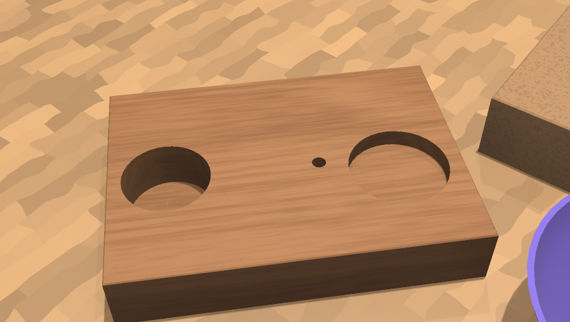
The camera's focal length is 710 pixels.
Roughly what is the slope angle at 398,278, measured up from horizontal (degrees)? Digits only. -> 90
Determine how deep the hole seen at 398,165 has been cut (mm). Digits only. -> 9
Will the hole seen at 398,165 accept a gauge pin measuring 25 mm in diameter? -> Yes.
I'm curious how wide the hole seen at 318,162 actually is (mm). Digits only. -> 6
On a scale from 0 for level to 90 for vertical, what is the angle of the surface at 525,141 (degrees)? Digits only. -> 90
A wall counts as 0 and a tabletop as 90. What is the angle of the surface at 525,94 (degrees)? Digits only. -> 90
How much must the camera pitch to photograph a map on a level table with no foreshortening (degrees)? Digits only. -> 45
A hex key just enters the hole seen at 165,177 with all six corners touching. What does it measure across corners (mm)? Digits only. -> 40
